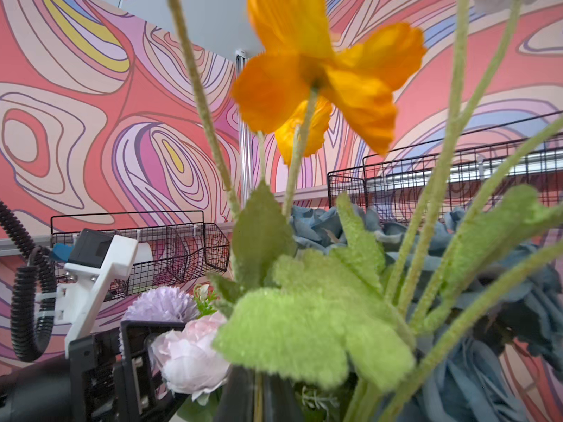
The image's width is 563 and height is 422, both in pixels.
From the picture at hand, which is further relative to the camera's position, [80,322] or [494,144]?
[494,144]

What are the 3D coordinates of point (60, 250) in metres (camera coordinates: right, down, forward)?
(-0.189, 0.032, 0.183)

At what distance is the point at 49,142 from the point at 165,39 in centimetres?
43.0

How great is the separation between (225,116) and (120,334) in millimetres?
790

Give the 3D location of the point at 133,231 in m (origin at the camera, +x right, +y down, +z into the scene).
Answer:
(-0.377, 0.049, 0.565)

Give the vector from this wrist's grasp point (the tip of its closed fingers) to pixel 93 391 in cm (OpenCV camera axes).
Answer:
(-11.3, 6.1, 4.9)

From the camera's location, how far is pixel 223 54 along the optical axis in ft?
2.663

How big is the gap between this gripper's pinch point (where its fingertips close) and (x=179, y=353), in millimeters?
80

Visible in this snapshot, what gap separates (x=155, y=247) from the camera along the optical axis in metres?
0.607

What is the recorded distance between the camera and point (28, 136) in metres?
0.449

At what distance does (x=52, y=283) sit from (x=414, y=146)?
23.91 inches

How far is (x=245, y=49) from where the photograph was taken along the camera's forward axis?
31.70 inches

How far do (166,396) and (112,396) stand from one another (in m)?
0.040

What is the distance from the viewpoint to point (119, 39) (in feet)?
1.919

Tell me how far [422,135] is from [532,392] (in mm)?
437

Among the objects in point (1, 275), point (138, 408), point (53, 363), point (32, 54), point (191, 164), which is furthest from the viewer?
point (191, 164)

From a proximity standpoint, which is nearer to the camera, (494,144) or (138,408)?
(138,408)

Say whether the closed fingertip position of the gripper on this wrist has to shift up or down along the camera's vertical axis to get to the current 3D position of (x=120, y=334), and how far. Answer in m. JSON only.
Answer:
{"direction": "down", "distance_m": 0.022}

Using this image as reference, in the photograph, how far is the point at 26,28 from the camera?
1.491 feet

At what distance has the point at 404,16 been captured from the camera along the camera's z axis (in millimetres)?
542

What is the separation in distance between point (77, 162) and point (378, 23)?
30.35 inches

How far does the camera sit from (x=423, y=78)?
20.38 inches

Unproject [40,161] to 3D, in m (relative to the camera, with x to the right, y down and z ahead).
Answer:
(-0.524, -0.100, 0.462)

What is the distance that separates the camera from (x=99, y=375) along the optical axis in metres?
0.153

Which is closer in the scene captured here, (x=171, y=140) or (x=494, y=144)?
(x=494, y=144)

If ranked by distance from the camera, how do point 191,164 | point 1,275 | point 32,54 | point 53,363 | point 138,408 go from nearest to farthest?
point 138,408, point 53,363, point 1,275, point 32,54, point 191,164

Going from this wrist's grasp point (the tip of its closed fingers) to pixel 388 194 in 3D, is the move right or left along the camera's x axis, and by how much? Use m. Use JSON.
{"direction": "right", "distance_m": 0.246}
